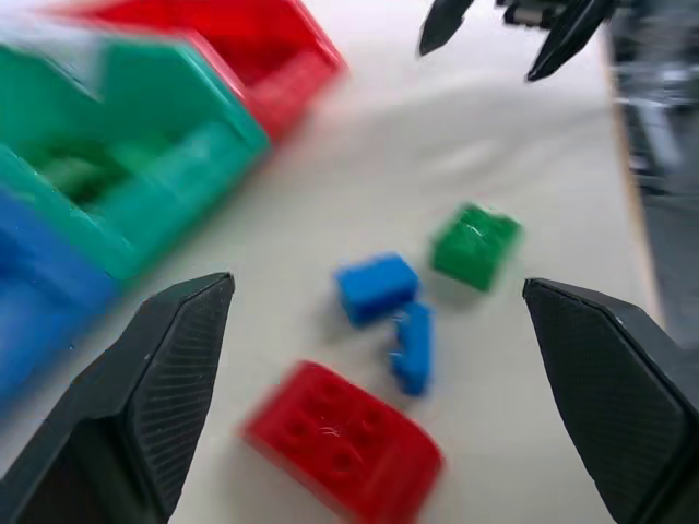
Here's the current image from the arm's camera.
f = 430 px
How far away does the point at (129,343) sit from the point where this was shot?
The camera is 2.6 in from the point at (129,343).
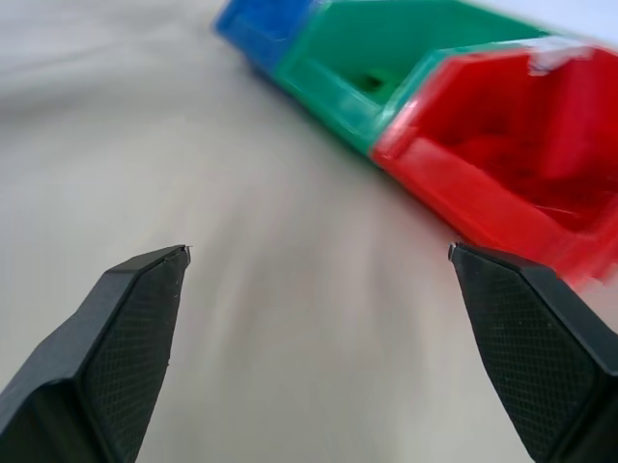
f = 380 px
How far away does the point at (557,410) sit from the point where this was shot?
The camera is 2.5 in from the point at (557,410).
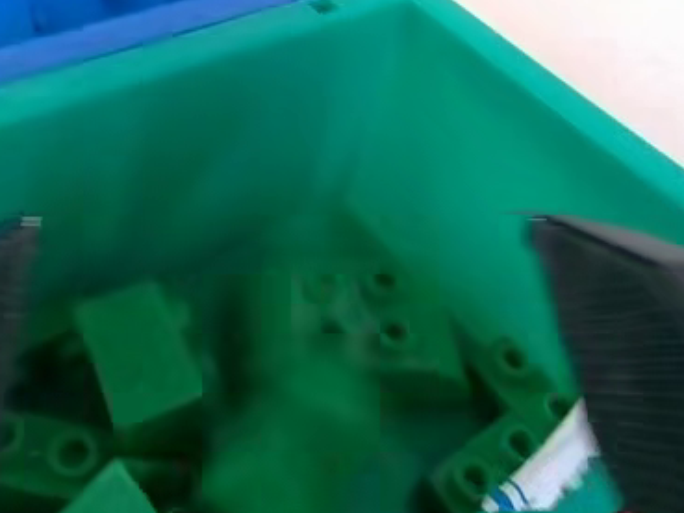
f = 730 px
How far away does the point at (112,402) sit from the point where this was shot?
The camera is 5.9 in from the point at (112,402).
